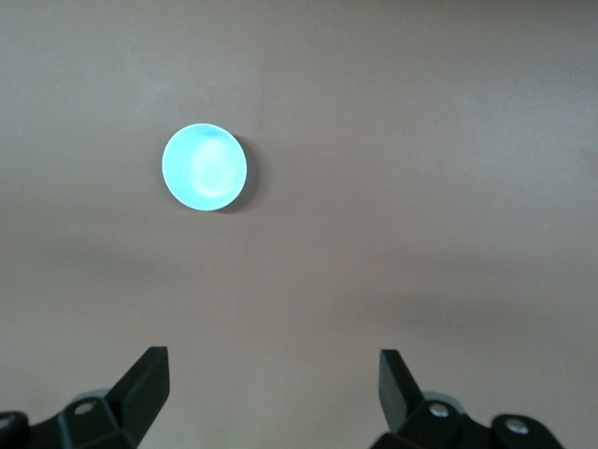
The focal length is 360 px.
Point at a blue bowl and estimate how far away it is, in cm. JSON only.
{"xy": [206, 166], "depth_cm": 53.7}
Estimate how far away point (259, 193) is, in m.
0.545
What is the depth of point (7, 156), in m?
0.552
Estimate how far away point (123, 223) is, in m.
0.564
